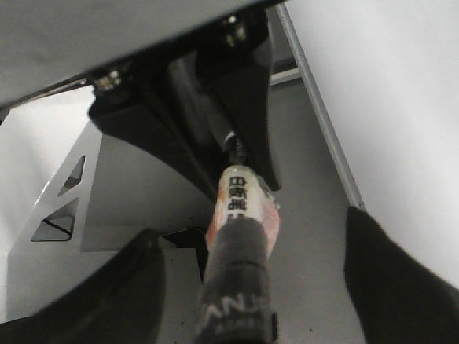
What lateral correction lines the TCP up with the cap near column 236, row 284?
-> left: 0.6 centimetres
How far is the cap near column 236, row 284 from where the picture was taken?
A: 9.2 centimetres
B: 5.0 centimetres
C: 2.7 centimetres
-> A
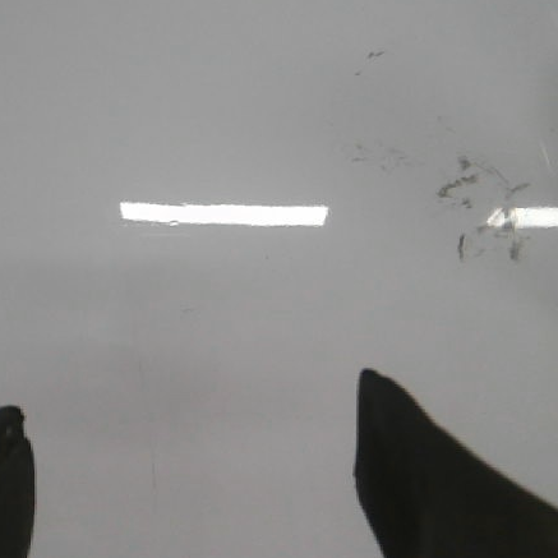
How far is the board near column 192, row 110 from where the picture was taken?
A: 34.9 centimetres
B: 10.1 centimetres
C: 18.7 centimetres
D: 5.4 centimetres
-> A
